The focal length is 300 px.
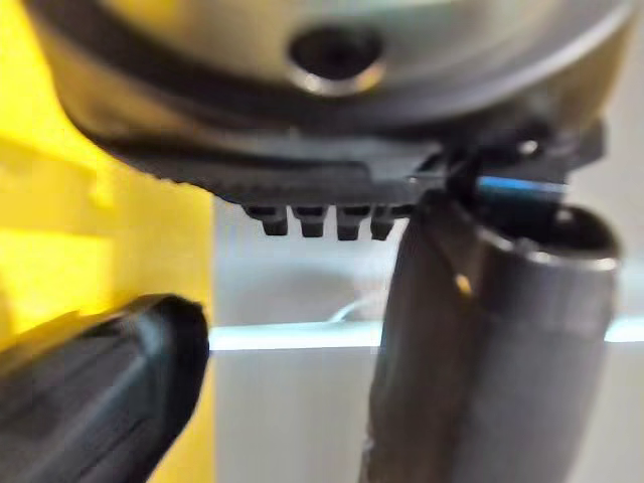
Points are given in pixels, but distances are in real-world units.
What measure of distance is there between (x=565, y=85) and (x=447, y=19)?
0.107ft

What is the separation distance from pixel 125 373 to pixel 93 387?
0.010 m

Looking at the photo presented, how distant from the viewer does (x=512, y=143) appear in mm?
50

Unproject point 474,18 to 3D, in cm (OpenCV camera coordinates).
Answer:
(1.9, -3.3, 4.1)

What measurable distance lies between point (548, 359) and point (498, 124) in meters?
0.036

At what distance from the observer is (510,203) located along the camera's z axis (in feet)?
0.160

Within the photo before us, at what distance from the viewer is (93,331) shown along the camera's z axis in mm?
104

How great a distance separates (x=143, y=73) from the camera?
0.044m

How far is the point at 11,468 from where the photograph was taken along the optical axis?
0.238 feet

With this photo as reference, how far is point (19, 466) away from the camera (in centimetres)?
7.4

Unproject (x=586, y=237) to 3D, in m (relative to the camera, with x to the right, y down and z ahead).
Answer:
(0.041, -0.003, 0.050)

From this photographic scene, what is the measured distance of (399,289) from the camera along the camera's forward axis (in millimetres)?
55

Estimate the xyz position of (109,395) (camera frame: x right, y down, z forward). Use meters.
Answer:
(-0.075, 0.046, 0.099)

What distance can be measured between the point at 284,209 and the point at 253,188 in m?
0.036

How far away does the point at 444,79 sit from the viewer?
0.044m

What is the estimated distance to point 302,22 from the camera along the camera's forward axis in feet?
0.135

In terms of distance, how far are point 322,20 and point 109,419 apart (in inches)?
5.02

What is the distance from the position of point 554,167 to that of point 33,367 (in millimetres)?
138
